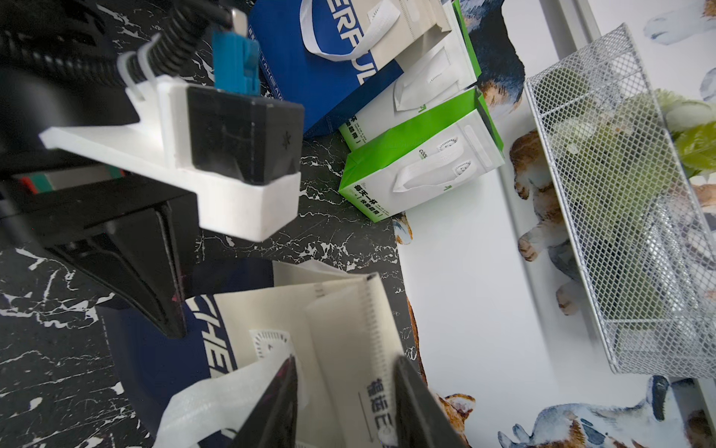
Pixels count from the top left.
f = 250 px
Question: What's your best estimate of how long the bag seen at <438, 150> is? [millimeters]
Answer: 263

